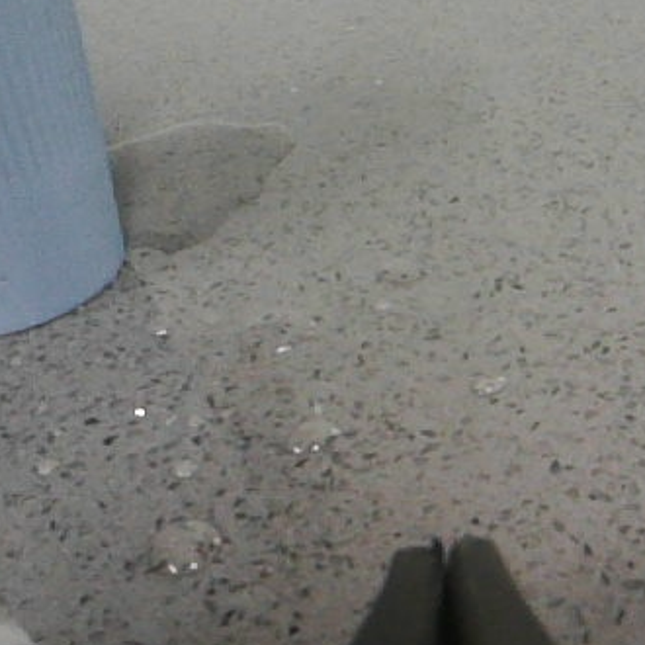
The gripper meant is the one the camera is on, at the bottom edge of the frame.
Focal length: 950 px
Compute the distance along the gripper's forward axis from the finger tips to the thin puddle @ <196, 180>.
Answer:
That'd be 19.2 cm.
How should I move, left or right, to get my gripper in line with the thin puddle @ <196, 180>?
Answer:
The thin puddle @ <196, 180>? left.
